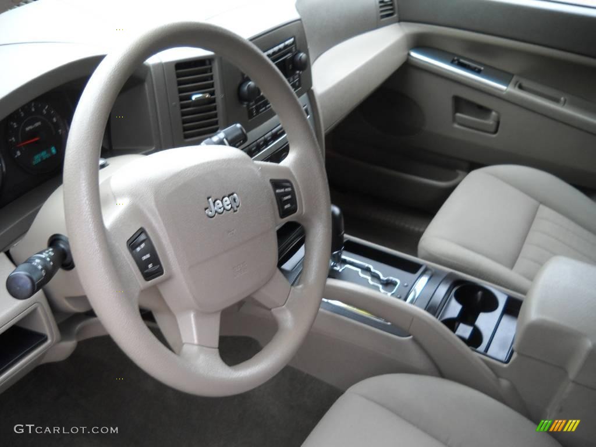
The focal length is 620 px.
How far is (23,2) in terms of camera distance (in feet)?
4.34

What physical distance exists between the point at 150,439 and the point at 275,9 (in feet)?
3.66

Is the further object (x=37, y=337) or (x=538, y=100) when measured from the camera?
(x=538, y=100)

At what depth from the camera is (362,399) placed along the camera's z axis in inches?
43.4

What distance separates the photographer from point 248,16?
1.41 metres

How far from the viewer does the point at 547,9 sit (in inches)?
78.7

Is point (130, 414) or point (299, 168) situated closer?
point (299, 168)

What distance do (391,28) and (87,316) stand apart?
1578mm

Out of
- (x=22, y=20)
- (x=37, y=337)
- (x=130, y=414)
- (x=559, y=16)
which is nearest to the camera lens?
(x=37, y=337)

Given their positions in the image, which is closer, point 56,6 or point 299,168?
point 299,168

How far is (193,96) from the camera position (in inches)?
48.3

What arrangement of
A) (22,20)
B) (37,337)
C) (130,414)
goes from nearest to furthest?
(37,337) → (22,20) → (130,414)

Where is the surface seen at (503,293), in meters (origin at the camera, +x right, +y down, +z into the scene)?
(0.46, 0.16, 1.39)

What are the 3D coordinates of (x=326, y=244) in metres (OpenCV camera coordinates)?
(0.05, 0.03, 1.04)

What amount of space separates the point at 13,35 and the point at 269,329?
80cm

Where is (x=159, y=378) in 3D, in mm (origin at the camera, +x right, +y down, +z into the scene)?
(-172, 192, 761)

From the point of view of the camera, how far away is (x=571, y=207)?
1.70 m

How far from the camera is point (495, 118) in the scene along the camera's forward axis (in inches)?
84.0

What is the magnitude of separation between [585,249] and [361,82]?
2.68 feet

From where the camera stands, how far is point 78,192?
0.70 meters

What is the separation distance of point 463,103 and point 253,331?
1204 mm

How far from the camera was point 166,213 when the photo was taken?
80cm

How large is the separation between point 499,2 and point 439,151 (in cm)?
54
